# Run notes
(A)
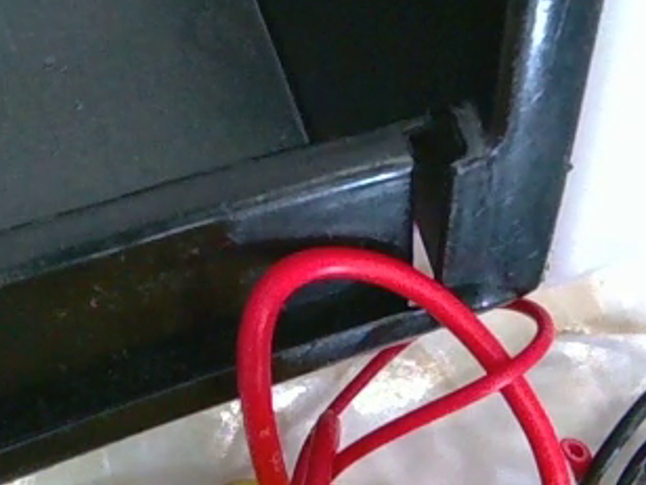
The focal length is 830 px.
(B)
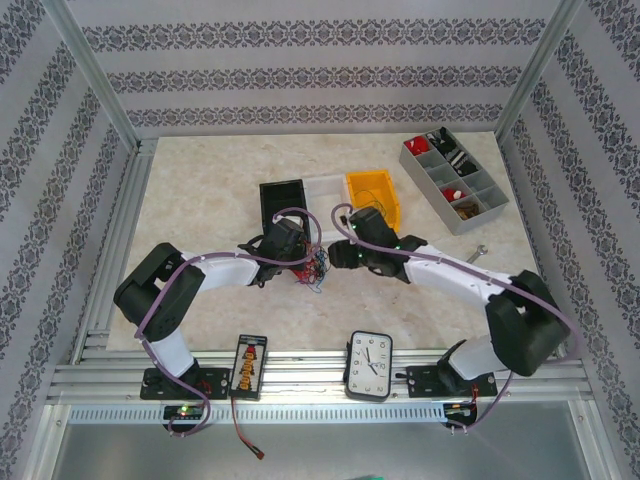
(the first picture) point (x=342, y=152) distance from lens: 7 cm
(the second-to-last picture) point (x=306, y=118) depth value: 12 cm
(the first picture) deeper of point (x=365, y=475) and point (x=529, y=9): point (x=365, y=475)
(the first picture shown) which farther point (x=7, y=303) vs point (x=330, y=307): point (x=330, y=307)
